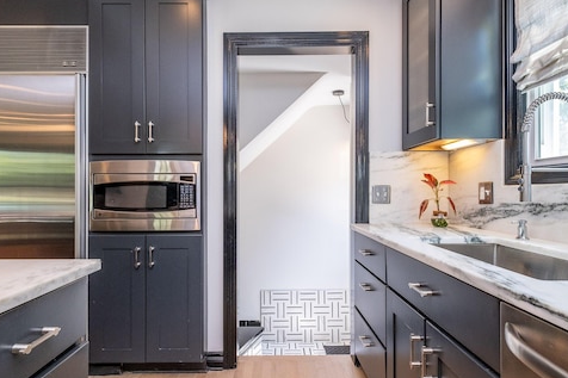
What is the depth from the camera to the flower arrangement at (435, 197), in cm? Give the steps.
Opposite edges: (435, 176), (435, 226)
Real size across the view ~ 31.2 cm
Size in pixels = 226 - 176 = 50 px
Focal length ~ 390 px
Distance from the camera = focal length * real size / size in pixels = 390 * 31.2 / 50 = 243.4 cm
